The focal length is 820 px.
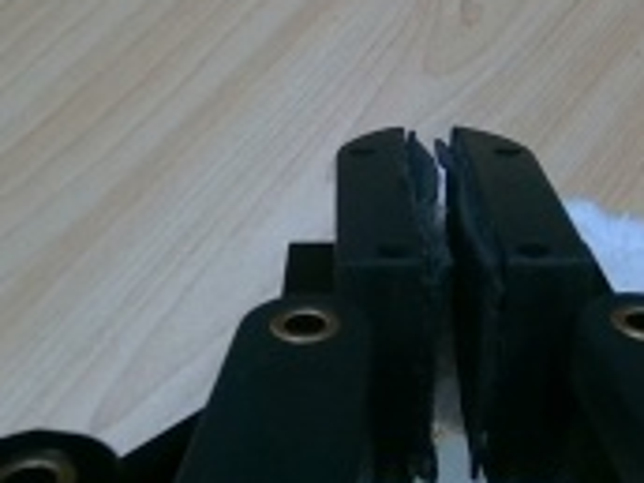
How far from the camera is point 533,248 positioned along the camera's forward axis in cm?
8.3

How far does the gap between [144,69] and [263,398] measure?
170 mm

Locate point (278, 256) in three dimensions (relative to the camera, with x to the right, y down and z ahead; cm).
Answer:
(-0.9, 0.3, 18.5)

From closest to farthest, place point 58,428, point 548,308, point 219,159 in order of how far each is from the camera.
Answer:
1. point 548,308
2. point 58,428
3. point 219,159

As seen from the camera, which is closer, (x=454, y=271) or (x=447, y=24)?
(x=454, y=271)

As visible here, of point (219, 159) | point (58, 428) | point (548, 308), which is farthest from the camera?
point (219, 159)

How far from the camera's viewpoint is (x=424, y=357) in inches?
3.28

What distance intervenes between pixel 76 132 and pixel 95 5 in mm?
46

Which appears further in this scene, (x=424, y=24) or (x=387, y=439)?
(x=424, y=24)

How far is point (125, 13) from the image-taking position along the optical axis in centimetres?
23.1

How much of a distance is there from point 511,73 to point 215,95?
0.076m

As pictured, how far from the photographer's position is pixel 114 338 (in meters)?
0.181

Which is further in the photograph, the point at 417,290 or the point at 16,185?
the point at 16,185

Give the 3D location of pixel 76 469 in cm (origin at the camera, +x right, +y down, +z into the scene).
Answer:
(-1.9, 1.7, 6.4)

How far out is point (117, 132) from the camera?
210 millimetres

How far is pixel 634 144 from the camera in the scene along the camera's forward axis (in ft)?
0.615

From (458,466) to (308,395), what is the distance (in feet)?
0.325

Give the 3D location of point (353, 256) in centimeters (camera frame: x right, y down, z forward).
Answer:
(0.3, 0.1, 8.2)

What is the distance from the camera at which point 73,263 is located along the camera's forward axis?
0.193 m

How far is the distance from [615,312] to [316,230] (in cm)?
11.6

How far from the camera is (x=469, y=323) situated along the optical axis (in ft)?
0.296

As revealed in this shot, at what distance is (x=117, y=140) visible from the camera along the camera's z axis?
0.209 m

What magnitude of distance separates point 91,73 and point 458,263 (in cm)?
15.6
